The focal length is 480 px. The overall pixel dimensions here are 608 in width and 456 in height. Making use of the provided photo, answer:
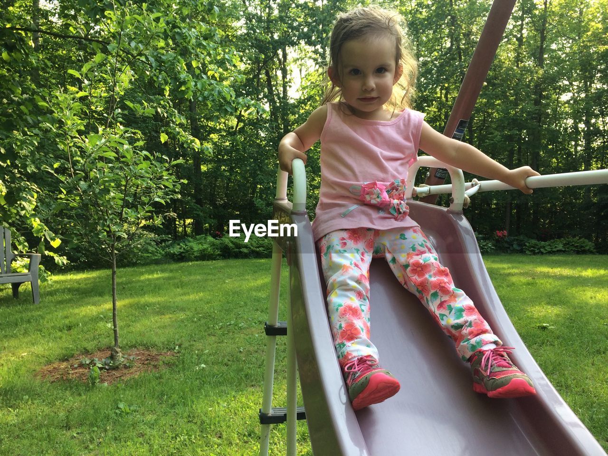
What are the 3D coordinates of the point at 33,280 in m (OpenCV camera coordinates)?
(-3.56, 0.70, 6.29)

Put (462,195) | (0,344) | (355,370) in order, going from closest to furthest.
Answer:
(355,370) < (462,195) < (0,344)

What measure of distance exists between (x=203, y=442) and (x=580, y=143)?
14.4 meters

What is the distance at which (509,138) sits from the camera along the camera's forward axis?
13.4m

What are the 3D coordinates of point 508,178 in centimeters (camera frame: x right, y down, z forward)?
(70, -17, 164)

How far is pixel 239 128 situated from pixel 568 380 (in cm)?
1248

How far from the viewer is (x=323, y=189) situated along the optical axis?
1826 mm

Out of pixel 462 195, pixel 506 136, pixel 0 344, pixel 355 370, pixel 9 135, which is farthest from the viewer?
pixel 506 136

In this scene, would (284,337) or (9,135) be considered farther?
(284,337)

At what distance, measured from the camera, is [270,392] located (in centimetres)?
223

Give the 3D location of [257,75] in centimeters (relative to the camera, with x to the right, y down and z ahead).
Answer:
(-142, -464, 1450)

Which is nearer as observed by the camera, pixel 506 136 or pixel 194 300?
pixel 194 300

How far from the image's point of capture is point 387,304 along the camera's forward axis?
172cm

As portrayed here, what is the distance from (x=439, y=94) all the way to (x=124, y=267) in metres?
10.5

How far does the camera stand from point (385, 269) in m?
1.83

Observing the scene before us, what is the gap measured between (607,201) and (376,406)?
12.7 meters

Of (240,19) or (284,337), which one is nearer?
(284,337)

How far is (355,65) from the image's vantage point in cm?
169

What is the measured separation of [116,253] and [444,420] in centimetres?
318

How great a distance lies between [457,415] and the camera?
1359 mm

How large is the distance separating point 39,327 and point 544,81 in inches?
538

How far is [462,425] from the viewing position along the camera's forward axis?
4.35 feet

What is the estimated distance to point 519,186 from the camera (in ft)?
5.32
